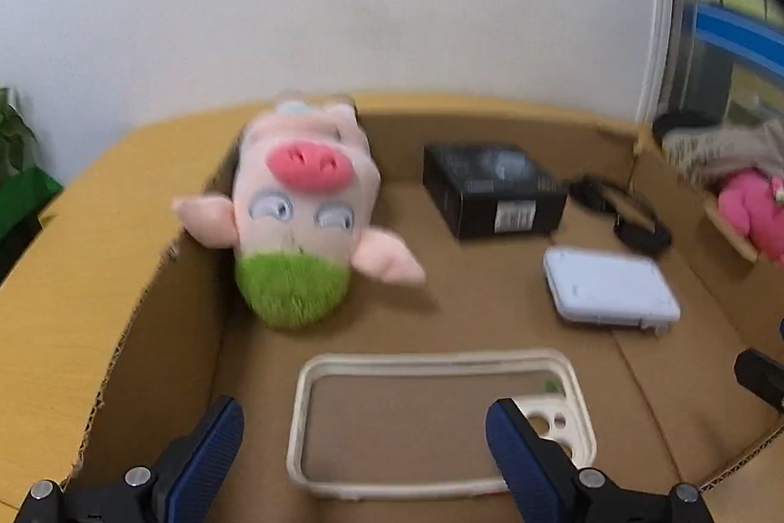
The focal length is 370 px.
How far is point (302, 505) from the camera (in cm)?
14.6
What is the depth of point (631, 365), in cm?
19.1
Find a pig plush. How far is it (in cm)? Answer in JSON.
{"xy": [295, 214], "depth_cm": 18.5}
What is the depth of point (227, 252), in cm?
22.2
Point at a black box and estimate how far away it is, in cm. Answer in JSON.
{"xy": [486, 190], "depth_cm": 25.8}
